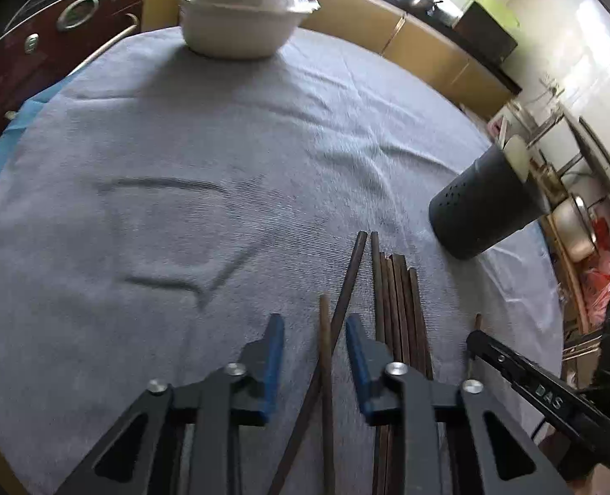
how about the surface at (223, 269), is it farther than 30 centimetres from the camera No.
